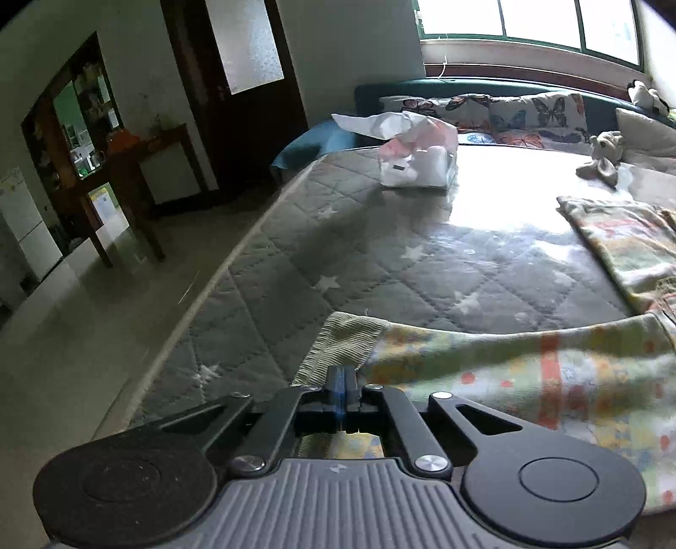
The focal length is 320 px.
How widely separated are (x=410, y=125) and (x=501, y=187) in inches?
5.21

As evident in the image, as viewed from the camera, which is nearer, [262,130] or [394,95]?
[394,95]

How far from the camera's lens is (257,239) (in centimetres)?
33.1

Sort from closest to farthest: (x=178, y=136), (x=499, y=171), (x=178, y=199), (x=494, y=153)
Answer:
(x=499, y=171) → (x=494, y=153) → (x=178, y=136) → (x=178, y=199)

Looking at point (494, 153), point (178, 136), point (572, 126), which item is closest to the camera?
point (494, 153)

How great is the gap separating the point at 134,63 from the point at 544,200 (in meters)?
2.824

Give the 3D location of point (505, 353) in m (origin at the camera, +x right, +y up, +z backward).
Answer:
(0.096, -0.033, -0.164)

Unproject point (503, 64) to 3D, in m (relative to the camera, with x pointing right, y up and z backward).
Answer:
(1.159, 1.649, -1.537)

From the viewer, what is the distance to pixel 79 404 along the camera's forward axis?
116.3 centimetres

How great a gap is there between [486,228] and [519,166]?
0.204m

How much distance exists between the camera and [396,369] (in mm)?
174

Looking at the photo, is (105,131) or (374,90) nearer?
(374,90)

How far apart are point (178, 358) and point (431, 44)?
7.999ft

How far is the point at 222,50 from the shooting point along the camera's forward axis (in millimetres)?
1714

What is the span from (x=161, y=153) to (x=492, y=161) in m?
2.572

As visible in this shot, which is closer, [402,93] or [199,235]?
[402,93]

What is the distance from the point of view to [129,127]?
1.927 meters

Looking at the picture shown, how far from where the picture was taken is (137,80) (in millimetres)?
1648

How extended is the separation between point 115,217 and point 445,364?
407.4 centimetres

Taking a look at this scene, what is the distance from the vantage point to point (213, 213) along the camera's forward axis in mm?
2324

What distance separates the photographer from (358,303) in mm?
226

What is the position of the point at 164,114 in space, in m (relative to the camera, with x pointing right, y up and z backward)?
(-1.348, 1.408, -1.840)

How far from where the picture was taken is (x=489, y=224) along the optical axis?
272 millimetres
